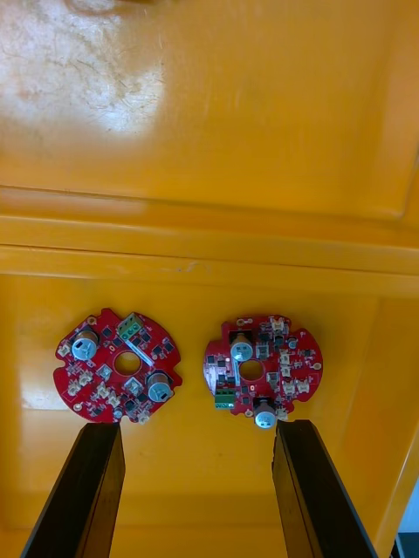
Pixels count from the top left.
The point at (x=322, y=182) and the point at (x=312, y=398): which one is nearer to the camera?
point at (x=322, y=182)
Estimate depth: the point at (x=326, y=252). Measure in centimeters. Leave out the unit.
18.0
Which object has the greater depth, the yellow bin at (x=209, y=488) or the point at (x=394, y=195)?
yellow bin at (x=209, y=488)
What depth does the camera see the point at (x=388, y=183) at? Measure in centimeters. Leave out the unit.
23.7
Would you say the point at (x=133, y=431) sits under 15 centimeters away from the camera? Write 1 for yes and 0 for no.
0
